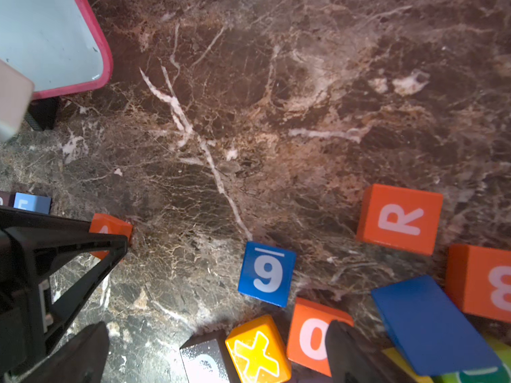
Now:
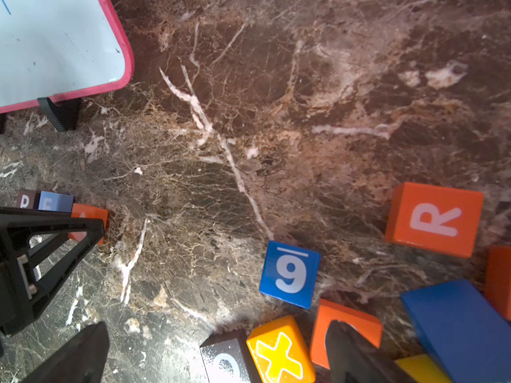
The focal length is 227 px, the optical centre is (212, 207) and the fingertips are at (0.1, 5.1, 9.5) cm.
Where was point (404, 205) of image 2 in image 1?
[373, 206]
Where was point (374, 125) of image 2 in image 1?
[346, 129]
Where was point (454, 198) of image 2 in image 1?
[418, 199]
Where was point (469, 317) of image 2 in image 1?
[431, 311]
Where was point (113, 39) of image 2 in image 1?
[91, 37]
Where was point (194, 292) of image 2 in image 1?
[175, 294]
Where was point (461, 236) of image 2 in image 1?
[424, 235]
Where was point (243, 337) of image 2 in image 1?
[222, 337]
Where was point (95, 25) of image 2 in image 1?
[71, 23]
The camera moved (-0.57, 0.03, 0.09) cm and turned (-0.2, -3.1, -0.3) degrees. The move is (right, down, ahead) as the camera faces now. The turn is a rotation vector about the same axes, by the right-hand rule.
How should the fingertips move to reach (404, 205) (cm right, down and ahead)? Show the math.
Same point in image 1: (373, 206)
Lens distortion: small
With the camera's turn undone = (373, 206) rotated by (0.2, 3.1, 0.3) degrees = (392, 206)
Disparity in x = 392 − 404 = -12 px
Pixels from centre = 392 − 212 = 180 px
Depth = (focal length × move right − pixels from centre × move ahead) / disparity = (227 × (-0.57) − 180 × 0.09) / (-12) = (-129.39 − 16.2) / (-12) = -145.59 / (-12) = 12.1 cm
Right of the camera = (x − centre x) × depth / focal length = (404 − 212) × 12.1 / 227 = 10.2 cm
Down from the camera = (y − centre y) × depth / focal length = (205 − 207) × 12.1 / 227 = -0.1 cm
From the fingertips = (right, down, depth) − fingertips = (10.2, -0.1, 12.1) − (0.1, 5.1, 9.5) = (10.1, -5.2, 2.6) cm
Between the fingers? no
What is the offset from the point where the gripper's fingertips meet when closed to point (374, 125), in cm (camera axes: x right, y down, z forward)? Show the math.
Same point in image 1: (346, 129)
Lens distortion: small
With the camera's turn undone = (346, 129) rotated by (0.2, 3.1, 0.3) degrees = (364, 126)
Disparity in x = 364 − 374 = -10 px
Pixels from centre = 364 − 212 = 152 px
Depth = (focal length × move right − pixels from centre × move ahead) / disparity = (227 × (-0.57) − 152 × 0.09) / (-10) = (-129.39 − 13.68) / (-10) = -143.07 / (-10) = 14.3 cm
Right of the camera ≈ 10.2 cm
Down from the camera ≈ -4.8 cm
From the fingertips = (right, down, depth) − fingertips = (10.2, -4.8, 14.3) − (0.1, 5.1, 9.5) = (10.1, -9.9, 4.8) cm
Between the fingers? no
